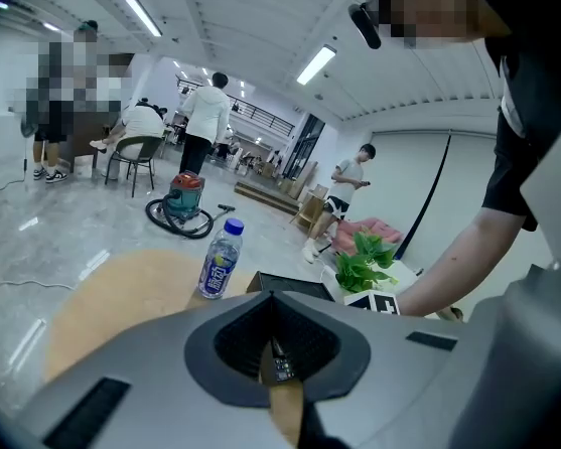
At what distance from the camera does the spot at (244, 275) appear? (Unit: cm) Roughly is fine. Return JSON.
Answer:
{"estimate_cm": 47}
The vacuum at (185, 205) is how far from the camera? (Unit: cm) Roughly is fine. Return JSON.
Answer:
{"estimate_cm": 130}
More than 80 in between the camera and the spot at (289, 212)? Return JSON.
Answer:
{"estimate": true}
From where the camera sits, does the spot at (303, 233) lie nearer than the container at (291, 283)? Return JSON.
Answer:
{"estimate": false}
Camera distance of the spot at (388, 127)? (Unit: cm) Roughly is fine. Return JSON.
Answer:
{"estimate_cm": 224}
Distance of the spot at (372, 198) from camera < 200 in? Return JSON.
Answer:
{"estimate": true}
